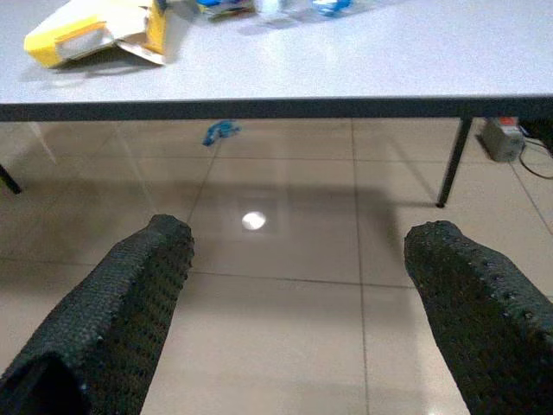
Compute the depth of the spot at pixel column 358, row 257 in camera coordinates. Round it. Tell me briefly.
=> About 98 cm.
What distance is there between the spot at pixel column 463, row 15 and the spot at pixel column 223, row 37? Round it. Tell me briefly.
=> approx 22 cm
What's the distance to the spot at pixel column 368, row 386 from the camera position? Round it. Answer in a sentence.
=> It's about 76 cm away.
